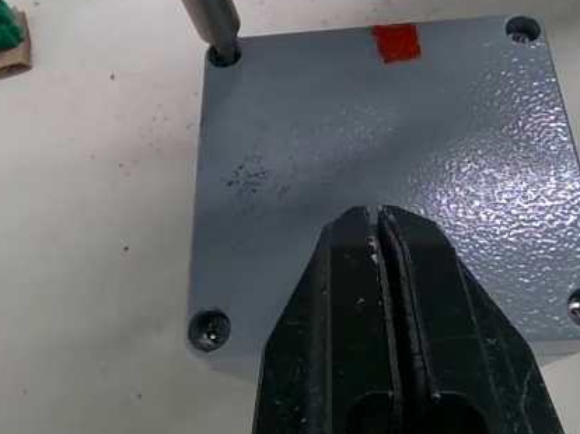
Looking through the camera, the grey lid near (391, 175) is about 0.105 metres away.
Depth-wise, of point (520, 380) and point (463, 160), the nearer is point (520, 380).
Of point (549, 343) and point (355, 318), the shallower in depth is point (355, 318).
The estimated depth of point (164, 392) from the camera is 0.150 metres.
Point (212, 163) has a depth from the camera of 0.110 metres.
